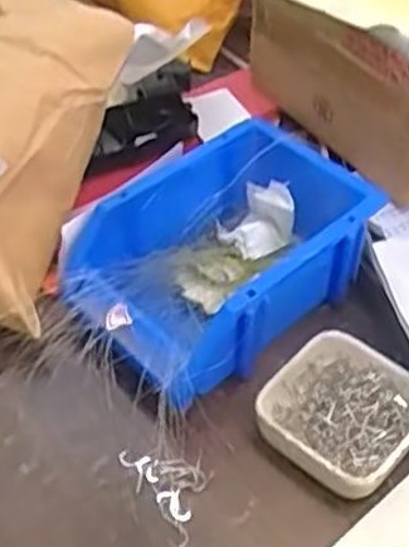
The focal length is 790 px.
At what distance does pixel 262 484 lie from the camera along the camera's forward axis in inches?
17.78

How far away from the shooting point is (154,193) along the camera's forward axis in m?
0.519

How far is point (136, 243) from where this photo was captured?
1.708 ft

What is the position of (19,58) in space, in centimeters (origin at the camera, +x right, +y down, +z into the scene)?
(-12.0, -13.9, 51.2)

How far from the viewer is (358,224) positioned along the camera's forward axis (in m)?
0.492

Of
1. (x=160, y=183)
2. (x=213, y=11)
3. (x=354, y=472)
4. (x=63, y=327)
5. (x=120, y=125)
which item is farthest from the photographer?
(x=213, y=11)

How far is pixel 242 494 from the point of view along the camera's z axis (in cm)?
44.5

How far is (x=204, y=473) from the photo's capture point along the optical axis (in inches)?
17.83

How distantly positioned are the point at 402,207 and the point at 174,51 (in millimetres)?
213

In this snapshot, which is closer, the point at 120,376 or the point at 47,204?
the point at 120,376

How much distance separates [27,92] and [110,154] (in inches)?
3.82

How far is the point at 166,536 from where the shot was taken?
42.8cm

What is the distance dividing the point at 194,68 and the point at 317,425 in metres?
0.387

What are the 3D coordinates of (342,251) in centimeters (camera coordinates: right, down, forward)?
(8.7, -1.4, 49.4)

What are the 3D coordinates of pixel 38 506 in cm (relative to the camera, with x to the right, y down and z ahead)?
(-9.0, 12.6, 44.4)

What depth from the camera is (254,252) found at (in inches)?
21.58

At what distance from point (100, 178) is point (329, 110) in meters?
0.185

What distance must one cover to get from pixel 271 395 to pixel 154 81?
0.334 m

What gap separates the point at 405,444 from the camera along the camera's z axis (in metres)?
0.441

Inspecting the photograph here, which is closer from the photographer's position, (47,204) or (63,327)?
(63,327)

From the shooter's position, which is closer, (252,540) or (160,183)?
(252,540)

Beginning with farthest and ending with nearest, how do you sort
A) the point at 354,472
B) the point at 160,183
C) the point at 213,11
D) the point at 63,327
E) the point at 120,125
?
1. the point at 213,11
2. the point at 120,125
3. the point at 160,183
4. the point at 63,327
5. the point at 354,472

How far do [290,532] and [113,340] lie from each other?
0.468 ft
